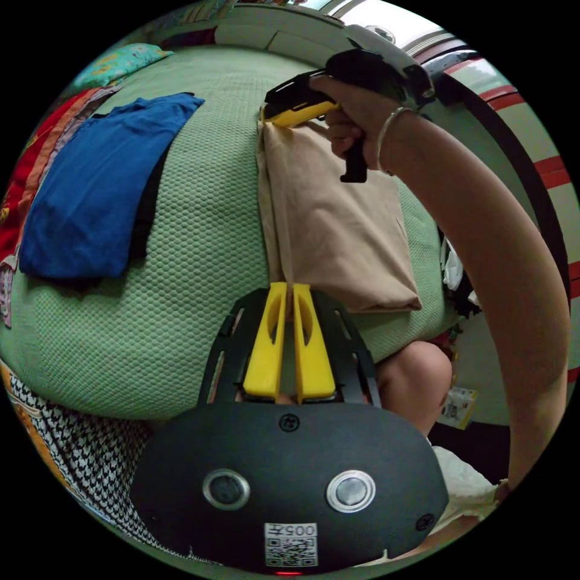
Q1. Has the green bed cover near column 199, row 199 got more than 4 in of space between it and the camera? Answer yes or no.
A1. Yes

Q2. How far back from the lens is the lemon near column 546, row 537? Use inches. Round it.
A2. I don't see any lemon in this image.

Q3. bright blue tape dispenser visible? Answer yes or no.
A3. No

